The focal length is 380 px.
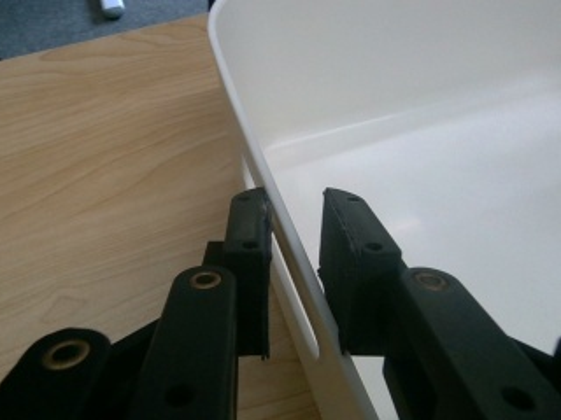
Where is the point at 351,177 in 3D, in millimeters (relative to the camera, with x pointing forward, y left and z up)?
(214, -39, 18)

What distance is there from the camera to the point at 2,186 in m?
0.202

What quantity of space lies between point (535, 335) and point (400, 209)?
0.082 m

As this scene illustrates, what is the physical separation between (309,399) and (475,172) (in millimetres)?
153

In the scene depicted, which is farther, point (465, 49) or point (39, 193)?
point (465, 49)

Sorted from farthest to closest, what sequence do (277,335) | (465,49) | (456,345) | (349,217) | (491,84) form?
(491,84) > (465,49) > (277,335) > (349,217) > (456,345)

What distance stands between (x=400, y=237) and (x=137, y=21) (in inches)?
52.37

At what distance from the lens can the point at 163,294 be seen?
0.579 ft

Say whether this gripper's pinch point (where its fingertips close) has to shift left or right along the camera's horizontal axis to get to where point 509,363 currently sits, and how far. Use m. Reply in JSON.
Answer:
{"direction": "right", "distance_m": 0.029}

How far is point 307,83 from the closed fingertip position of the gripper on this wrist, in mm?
111

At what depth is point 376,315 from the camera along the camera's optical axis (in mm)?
79

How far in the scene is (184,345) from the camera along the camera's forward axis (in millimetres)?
57

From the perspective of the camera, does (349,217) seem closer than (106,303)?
Yes

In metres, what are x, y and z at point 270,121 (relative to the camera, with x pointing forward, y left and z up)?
(0.206, 0.006, 0.048)

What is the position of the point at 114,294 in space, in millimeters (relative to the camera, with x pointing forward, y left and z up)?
(175, 78, -40)

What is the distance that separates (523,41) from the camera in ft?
0.773

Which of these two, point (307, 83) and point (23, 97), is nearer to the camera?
point (307, 83)

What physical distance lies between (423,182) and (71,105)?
0.717 ft

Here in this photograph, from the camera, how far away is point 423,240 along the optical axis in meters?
0.197

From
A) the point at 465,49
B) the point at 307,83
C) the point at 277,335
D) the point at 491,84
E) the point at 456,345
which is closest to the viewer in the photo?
the point at 456,345

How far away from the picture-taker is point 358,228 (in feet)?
0.274

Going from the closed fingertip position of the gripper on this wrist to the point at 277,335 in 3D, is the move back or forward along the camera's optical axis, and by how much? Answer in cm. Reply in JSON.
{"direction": "forward", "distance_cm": 5.7}

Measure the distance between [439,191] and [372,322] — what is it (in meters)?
0.153

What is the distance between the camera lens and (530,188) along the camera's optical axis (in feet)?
0.710

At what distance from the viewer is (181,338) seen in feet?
0.191

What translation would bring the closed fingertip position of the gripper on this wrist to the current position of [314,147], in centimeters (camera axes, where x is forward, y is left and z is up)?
(10.7, -1.6, 4.3)

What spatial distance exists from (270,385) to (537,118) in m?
0.225
